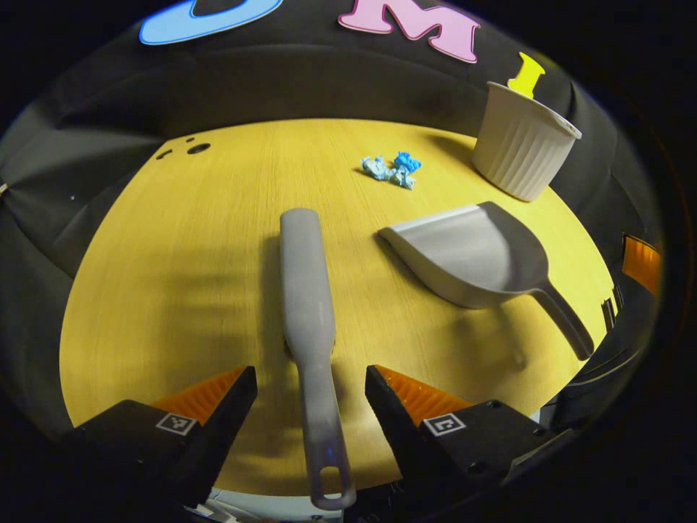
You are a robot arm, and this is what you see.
### Is it the yellow wooden desktop located at column 173, row 291 or the grey small broom located at column 308, row 291 that's farther from the camera?
the yellow wooden desktop

### what depth is the dustpan located at column 471, row 254 at
A rough figure will do.
approx. 274 mm

### As seen in the photo, which lies farther from the camera: the surface at column 378, row 362 or the surface at column 400, row 302?
the surface at column 400, row 302

